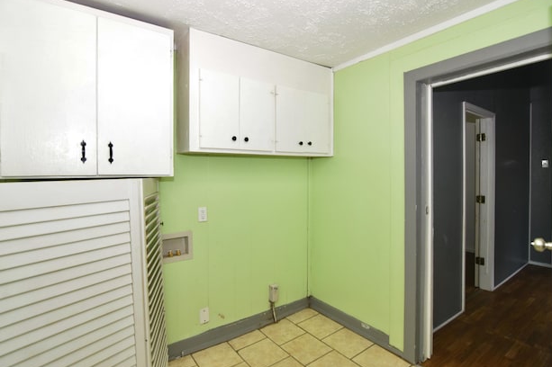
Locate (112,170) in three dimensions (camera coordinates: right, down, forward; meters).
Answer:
(-0.90, -0.07, 1.57)

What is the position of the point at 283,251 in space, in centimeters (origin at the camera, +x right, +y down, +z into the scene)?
(7, 64, 271)

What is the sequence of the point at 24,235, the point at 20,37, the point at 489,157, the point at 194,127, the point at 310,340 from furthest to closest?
the point at 489,157, the point at 310,340, the point at 194,127, the point at 20,37, the point at 24,235

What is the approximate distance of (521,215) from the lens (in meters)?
4.03

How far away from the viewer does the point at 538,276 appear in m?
3.75

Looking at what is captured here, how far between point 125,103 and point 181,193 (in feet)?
2.51

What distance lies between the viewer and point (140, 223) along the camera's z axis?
1393 mm

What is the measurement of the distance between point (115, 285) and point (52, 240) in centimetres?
34

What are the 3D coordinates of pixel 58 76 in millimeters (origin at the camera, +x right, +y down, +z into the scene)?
(-1073, -528, 1402)

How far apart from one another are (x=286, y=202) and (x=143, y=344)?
1629 mm

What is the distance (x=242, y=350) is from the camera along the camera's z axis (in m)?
2.21

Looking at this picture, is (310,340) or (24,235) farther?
(310,340)

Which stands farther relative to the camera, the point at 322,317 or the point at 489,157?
the point at 489,157

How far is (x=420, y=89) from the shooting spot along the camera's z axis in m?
2.02

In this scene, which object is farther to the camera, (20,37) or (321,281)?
(321,281)

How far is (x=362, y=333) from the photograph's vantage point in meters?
2.40

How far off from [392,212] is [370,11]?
4.49ft

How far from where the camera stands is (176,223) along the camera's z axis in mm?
2128

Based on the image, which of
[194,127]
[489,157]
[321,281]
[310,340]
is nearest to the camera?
[194,127]

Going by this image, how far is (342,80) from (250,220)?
1.47 metres

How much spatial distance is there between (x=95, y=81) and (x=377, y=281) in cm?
235

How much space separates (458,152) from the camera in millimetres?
2632

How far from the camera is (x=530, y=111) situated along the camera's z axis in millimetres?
4213
